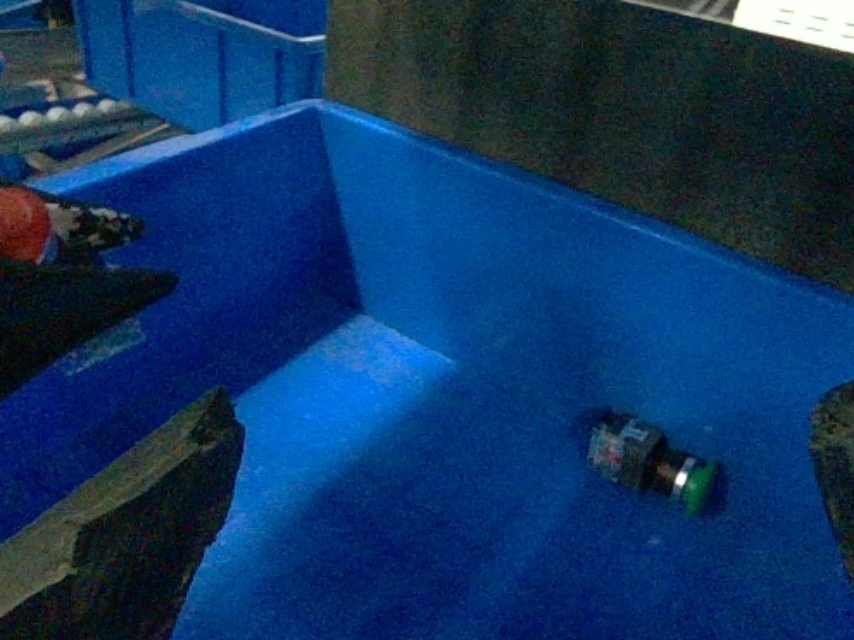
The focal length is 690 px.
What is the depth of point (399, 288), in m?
0.541
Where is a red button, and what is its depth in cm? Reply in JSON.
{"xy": [4, 225], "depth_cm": 23.3}
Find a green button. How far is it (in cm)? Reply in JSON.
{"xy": [651, 463], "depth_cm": 43.3}
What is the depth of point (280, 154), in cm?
50.0
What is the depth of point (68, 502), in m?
0.073
